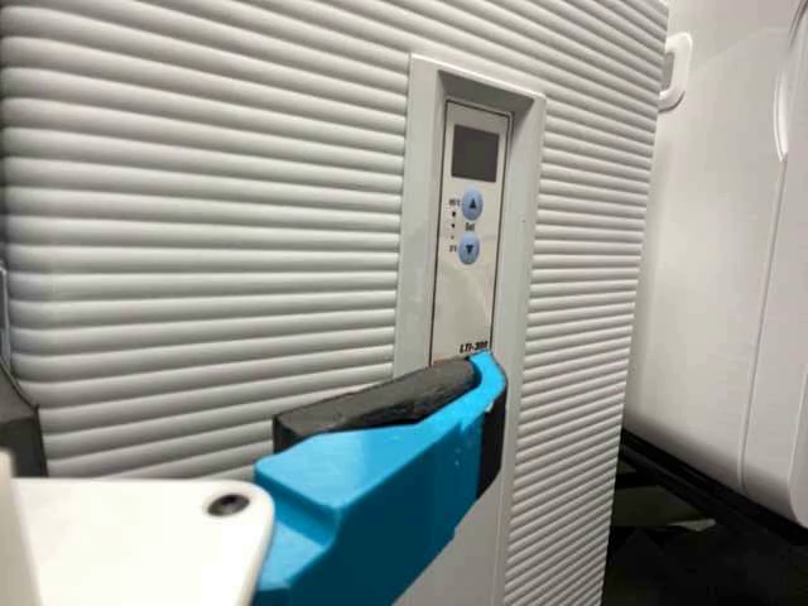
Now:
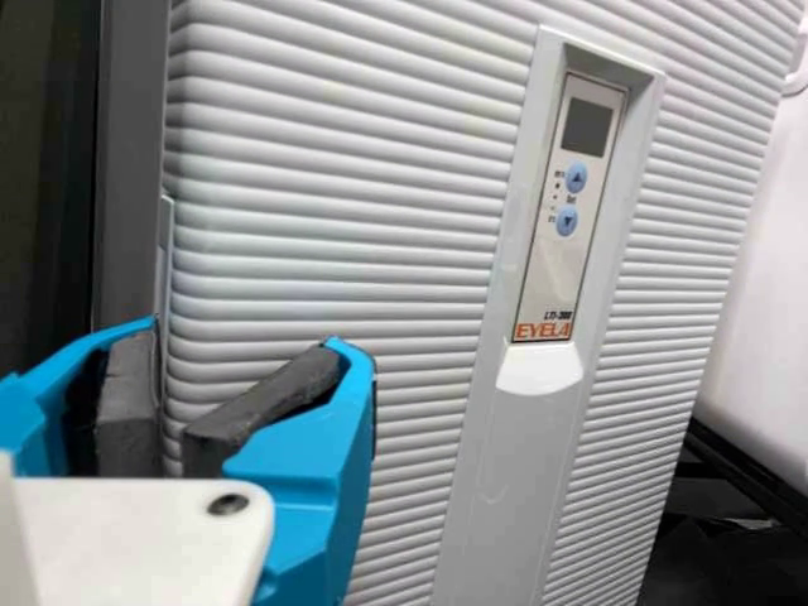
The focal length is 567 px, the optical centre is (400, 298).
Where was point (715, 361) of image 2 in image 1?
[635, 373]
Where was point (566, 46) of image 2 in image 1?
[441, 73]
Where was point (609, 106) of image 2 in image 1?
[494, 131]
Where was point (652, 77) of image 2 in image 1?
[532, 100]
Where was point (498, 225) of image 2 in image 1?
[396, 259]
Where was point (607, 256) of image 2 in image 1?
[515, 280]
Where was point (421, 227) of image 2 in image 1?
[312, 270]
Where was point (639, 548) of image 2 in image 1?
[589, 574]
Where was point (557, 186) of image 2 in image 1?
[453, 214]
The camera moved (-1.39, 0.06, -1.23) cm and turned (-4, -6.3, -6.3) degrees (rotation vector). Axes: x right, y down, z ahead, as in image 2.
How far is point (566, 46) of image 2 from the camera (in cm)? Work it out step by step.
In image 1: (441, 73)
Lens distortion: small
Corrected for the turn = (441, 73) rotated by (4, 6.3, 6.3) degrees = (535, 31)
Shift in x = 535 - 566 = -31 px
Pixels from centre = 535 - 400 = 135 px
Depth = (focal length × move right - pixels from centre × move ahead) / shift = (567 × (-1.39) - 135 × (-1.23)) / (-31) = (-788.13 - (-166.05)) / (-31) = -622.08 / (-31) = 20.1 cm
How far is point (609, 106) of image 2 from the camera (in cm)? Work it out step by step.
In image 1: (494, 131)
Lens distortion: small
Corrected for the turn = (494, 131) rotated by (4, 6.3, 6.3) degrees = (584, 97)
Shift in x = 584 - 609 = -25 px
Pixels from centre = 584 - 400 = 184 px
Depth = (focal length × move right - pixels from centre × move ahead) / shift = (567 × (-1.39) - 184 × (-1.23)) / (-25) = (-788.13 - (-226.32)) / (-25) = -561.81 / (-25) = 22.5 cm
